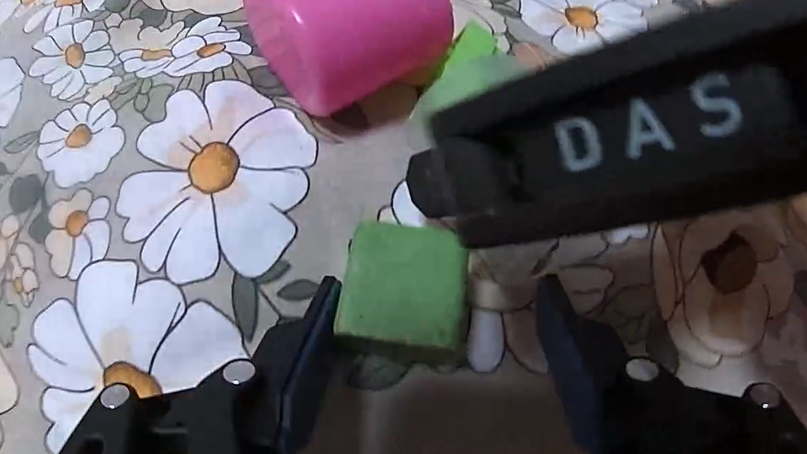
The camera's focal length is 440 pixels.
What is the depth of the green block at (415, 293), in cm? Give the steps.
Actual span ≈ 2.8 cm
Edges: (343, 286), (465, 299)
Span in pixels = √((465 − 343)² + (299 − 286)²) = 123 px
Distance = focal length × actual span ÷ span in pixels = 440 × 2.8 ÷ 123 = 10.0 cm
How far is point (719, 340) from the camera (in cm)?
12.0
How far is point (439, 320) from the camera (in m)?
0.10
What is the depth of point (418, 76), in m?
0.16
